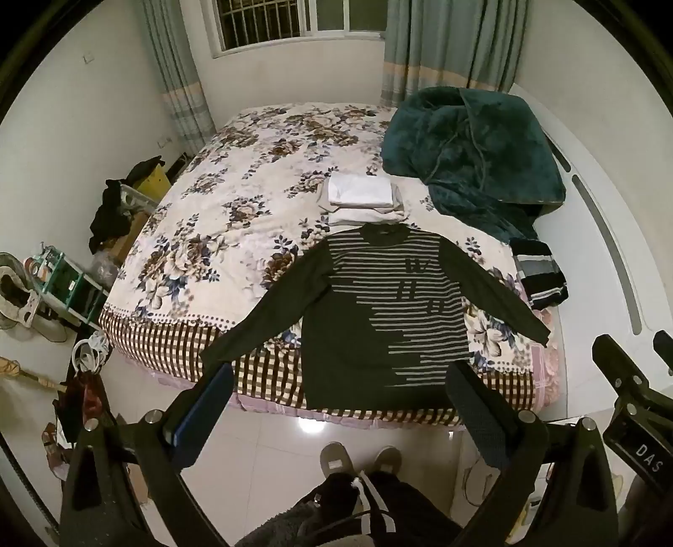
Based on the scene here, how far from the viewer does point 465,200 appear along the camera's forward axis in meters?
0.753

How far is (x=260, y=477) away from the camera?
727mm

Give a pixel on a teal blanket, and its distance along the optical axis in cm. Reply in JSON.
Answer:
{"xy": [475, 156], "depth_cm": 75.7}

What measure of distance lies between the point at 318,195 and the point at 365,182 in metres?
0.177

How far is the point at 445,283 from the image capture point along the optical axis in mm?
634

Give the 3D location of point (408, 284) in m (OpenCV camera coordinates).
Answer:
(0.172, -0.008, 0.638)

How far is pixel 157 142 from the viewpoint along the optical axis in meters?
1.397

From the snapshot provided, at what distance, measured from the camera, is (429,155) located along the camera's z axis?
80.6 centimetres

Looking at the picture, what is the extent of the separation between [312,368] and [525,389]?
0.539m

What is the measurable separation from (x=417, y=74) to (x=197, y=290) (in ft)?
5.094

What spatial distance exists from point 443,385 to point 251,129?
1.444m

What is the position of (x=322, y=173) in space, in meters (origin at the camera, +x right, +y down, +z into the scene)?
(-0.066, -0.420, 0.877)

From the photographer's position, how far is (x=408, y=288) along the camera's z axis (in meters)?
0.632

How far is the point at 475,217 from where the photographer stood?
743 mm

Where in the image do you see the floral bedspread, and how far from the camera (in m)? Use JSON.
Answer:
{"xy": [236, 202], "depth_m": 0.808}

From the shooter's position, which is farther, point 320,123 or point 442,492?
point 320,123

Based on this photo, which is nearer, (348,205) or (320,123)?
(348,205)

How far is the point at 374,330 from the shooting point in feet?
1.899

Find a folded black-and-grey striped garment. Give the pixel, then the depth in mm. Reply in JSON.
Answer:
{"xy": [539, 274], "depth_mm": 631}

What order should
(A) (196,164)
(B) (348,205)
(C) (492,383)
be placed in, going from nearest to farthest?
(C) (492,383), (B) (348,205), (A) (196,164)
